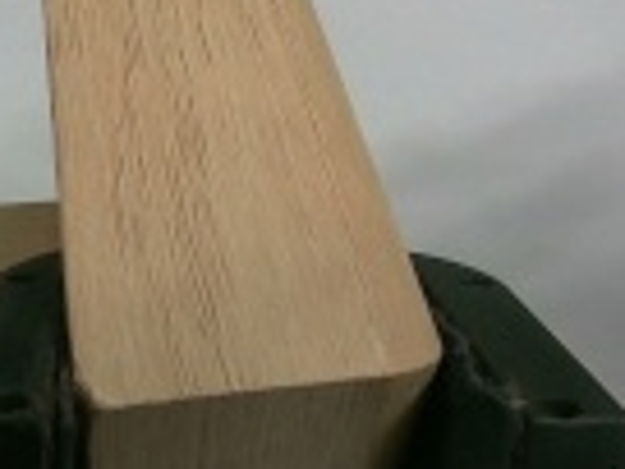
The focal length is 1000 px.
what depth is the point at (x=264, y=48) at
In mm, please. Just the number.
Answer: 93
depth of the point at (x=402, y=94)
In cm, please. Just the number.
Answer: 31.6
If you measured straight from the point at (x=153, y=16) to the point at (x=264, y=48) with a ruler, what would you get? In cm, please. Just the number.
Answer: 1.1
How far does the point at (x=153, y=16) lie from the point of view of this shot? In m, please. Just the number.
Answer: 0.094
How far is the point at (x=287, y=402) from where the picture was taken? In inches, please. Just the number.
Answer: 2.8
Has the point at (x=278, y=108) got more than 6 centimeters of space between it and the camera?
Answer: Yes
